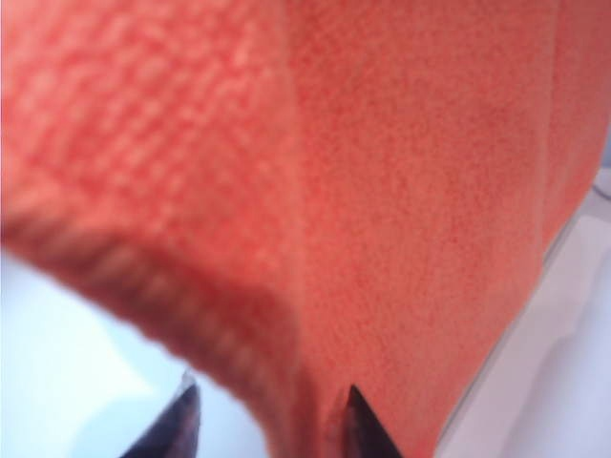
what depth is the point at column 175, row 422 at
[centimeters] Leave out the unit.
8.3
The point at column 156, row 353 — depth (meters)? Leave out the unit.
0.226
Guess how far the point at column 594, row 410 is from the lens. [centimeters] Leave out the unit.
21.3
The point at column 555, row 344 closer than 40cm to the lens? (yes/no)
Yes
